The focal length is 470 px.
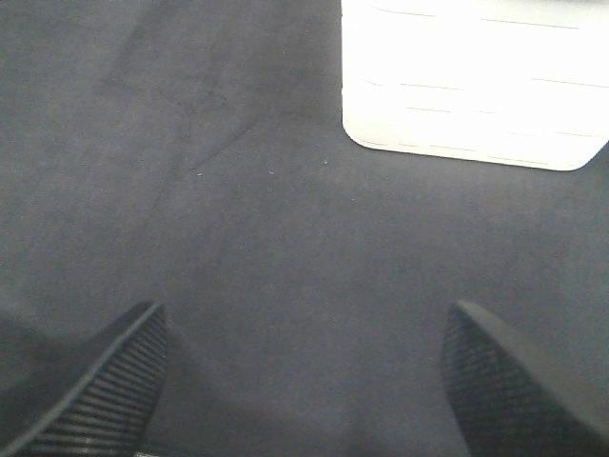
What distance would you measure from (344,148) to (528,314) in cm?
19.8

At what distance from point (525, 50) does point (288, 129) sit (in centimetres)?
20.7

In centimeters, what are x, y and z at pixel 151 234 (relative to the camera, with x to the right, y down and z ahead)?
(-12.1, 1.9, 37.8)

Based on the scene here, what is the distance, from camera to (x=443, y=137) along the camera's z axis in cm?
39.1

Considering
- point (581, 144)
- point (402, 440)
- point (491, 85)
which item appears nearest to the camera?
point (402, 440)

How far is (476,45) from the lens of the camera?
1.006 feet

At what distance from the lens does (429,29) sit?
30.2cm

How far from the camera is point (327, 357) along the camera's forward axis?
0.324 metres

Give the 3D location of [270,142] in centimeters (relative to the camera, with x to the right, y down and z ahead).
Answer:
(-3.1, -6.2, 43.0)

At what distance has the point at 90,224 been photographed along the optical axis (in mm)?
384

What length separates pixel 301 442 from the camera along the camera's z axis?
297 mm

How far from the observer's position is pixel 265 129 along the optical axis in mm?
439

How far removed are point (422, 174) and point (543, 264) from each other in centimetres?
11.6

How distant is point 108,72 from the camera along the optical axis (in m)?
0.481

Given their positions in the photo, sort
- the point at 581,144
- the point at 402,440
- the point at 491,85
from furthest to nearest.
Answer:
the point at 581,144, the point at 491,85, the point at 402,440

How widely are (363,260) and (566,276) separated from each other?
149 mm

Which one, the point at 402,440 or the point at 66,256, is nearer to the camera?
the point at 402,440

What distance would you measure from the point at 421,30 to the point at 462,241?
0.530ft

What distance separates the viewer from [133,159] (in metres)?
0.420

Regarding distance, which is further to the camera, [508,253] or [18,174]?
[18,174]

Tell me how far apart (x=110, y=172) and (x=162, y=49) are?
164mm

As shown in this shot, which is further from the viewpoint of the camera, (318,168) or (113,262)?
(318,168)

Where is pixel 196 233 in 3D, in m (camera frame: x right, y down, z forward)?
(-0.086, 0.018, 0.378)
